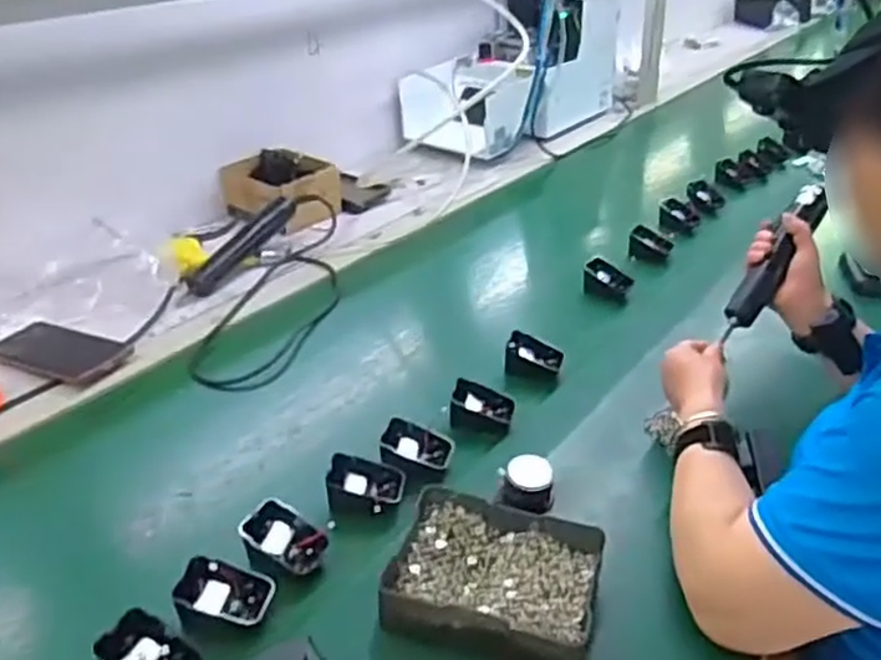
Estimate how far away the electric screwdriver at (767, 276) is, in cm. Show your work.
Edges: (815, 194), (725, 341)
Actual span across the line of sight ≈ 19.5 cm
Span in the image = sqrt((815 - 725)^2 + (341 - 194)^2) = 172 px
Focal length ≈ 780 px
Distance = focal length * actual span / span in the image = 780 * 19.5 / 172 = 88.4 cm
